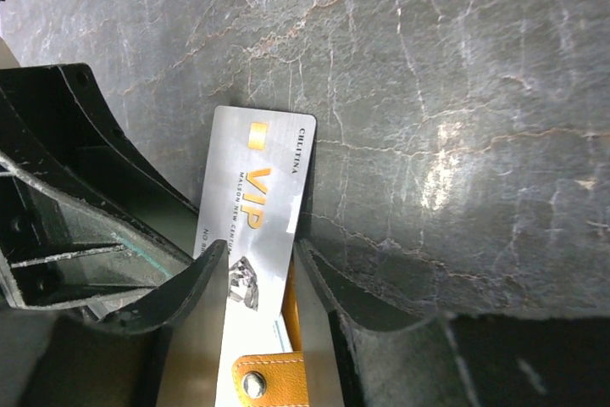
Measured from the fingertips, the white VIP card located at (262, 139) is 0.046 m away.
